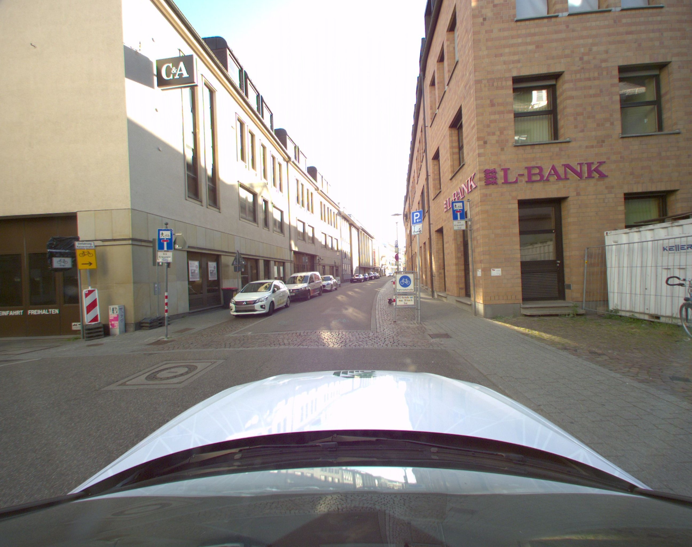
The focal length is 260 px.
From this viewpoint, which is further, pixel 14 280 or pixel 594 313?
pixel 14 280

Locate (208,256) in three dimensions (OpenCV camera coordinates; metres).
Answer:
(-6.90, -0.76, 12.57)

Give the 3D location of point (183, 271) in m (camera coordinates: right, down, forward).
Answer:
(-6.93, -0.01, 10.73)

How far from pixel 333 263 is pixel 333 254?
1.23 meters

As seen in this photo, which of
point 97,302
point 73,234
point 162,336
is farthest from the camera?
point 73,234

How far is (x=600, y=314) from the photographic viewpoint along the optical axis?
7329mm

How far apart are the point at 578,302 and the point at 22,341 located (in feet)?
57.5

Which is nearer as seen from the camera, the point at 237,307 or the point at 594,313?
the point at 594,313

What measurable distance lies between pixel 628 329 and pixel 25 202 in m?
17.6

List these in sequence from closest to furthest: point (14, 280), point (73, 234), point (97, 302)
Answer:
point (97, 302), point (73, 234), point (14, 280)

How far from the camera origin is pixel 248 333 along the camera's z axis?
7.44 m

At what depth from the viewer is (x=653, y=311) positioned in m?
6.18

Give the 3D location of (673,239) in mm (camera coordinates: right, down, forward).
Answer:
(7150, -715, 5728)

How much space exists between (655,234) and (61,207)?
17.0m

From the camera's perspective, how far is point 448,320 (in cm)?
812

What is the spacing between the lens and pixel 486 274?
8015mm

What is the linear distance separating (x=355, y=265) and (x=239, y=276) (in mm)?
40825

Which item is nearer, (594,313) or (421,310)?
(594,313)

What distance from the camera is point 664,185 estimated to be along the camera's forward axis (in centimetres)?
763

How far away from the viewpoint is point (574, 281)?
7829 mm

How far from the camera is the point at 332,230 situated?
38.8m

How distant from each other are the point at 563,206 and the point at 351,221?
4382cm

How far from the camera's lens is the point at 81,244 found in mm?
8044
